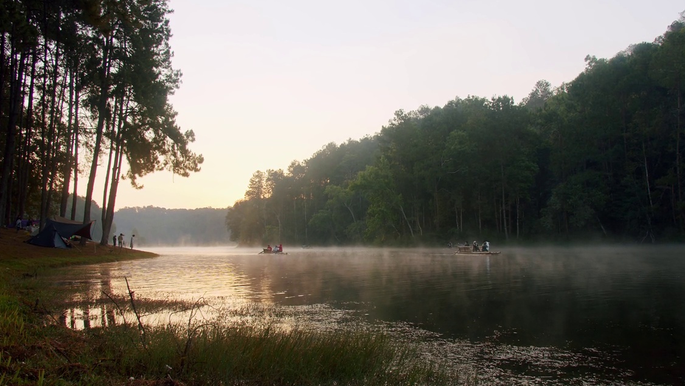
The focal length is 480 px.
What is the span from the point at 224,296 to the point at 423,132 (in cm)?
6415

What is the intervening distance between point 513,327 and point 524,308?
9.84 ft

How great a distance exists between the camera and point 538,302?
15.6 meters

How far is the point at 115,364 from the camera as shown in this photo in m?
6.96

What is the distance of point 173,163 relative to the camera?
48.1 meters

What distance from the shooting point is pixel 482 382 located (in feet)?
25.4

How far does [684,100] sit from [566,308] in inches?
2239

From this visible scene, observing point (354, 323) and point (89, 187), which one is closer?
point (354, 323)

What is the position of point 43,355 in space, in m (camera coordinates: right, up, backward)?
(-4.02, -2.19, -6.63)

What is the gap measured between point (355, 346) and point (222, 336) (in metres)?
2.36

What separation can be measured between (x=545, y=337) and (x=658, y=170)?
61.8m

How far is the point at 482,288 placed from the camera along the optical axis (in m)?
19.9

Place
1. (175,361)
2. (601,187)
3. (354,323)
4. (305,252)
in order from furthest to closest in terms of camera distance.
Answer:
(305,252), (601,187), (354,323), (175,361)

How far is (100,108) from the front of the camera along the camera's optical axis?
40.1 metres

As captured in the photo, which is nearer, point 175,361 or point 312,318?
point 175,361

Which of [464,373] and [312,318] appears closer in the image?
[464,373]

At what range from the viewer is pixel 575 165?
217 ft

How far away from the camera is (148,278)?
84.3 feet

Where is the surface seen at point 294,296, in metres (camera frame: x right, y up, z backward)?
(-1.84, -4.00, -18.72)

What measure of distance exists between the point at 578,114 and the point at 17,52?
63779 millimetres

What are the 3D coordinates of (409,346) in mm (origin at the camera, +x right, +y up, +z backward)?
(1418, -3217, -10050)

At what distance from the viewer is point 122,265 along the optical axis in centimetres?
3649

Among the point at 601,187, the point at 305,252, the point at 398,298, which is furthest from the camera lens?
the point at 305,252
